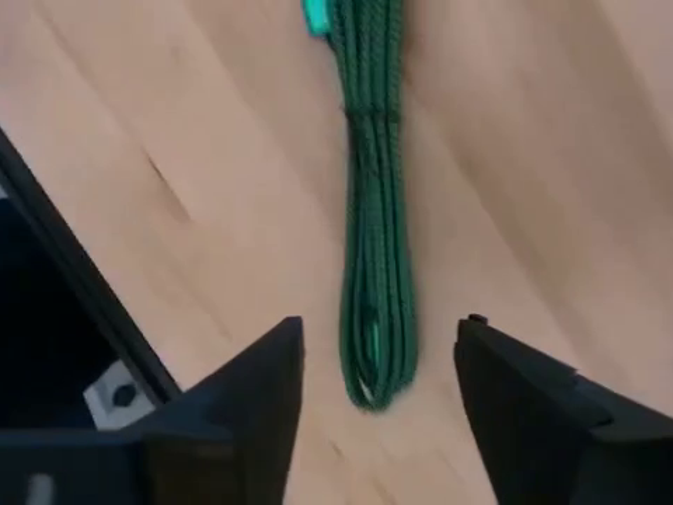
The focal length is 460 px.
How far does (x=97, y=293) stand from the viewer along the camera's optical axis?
0.633 feet

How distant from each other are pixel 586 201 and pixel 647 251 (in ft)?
0.07

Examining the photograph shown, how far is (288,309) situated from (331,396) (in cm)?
3.7

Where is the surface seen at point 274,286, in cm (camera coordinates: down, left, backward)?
(1.3, 2.3, -16.6)

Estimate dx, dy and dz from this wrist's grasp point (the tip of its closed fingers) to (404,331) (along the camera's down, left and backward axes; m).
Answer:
(0.006, -0.010, -0.036)

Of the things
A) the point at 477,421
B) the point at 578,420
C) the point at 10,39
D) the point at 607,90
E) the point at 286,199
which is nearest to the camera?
the point at 578,420

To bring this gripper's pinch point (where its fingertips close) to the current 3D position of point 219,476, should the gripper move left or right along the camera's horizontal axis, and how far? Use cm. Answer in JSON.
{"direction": "left", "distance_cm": 2.4}

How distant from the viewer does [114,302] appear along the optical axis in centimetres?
19.3

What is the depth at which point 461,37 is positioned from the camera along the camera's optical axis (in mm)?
123

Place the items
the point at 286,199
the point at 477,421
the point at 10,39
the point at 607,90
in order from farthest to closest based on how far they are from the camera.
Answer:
the point at 10,39 → the point at 286,199 → the point at 607,90 → the point at 477,421

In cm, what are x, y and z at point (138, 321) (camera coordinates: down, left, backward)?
(3.0, 8.5, -19.4)

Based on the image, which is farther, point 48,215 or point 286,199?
point 48,215

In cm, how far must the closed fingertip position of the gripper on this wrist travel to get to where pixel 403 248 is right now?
3.8

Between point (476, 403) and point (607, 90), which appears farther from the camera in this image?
point (607, 90)

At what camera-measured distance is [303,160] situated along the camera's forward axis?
0.487 feet

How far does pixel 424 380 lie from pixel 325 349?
3.7cm

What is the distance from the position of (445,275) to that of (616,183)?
0.175ft

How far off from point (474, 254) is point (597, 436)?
84 mm

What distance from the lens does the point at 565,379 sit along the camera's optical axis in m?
0.07

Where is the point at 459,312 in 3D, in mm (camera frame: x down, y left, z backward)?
(19, -39, -145)

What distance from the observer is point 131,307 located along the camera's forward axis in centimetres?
19.3

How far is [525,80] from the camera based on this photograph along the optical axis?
12.1 centimetres

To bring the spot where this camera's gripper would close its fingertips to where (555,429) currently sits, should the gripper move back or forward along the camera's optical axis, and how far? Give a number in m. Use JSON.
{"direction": "back", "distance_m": 0.043}

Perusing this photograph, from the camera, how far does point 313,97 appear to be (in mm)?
142

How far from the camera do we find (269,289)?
0.548ft

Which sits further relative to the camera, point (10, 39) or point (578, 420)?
point (10, 39)

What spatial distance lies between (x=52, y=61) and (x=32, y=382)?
0.448ft
